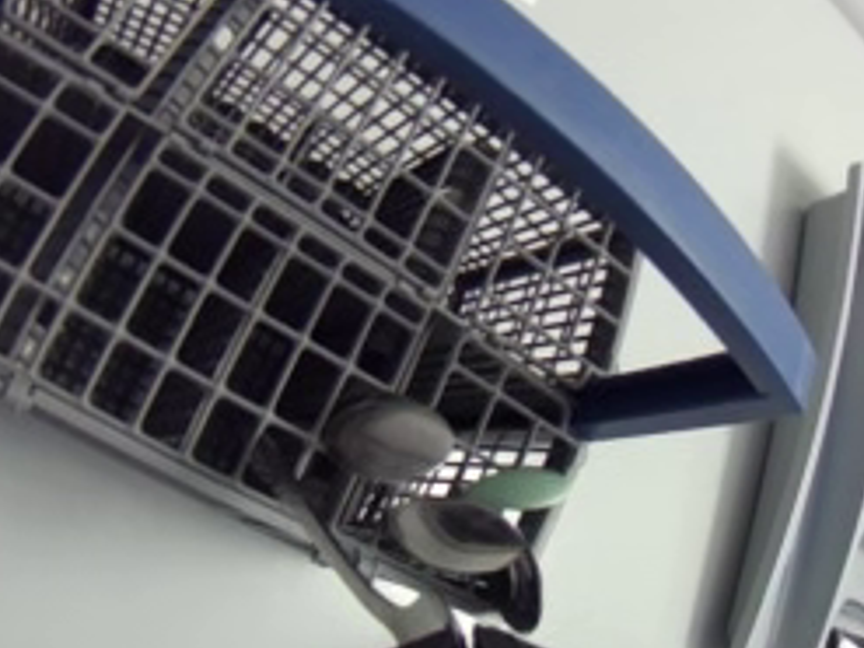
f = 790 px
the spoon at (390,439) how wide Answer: 24 millimeters
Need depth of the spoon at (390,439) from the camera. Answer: 215 millimeters
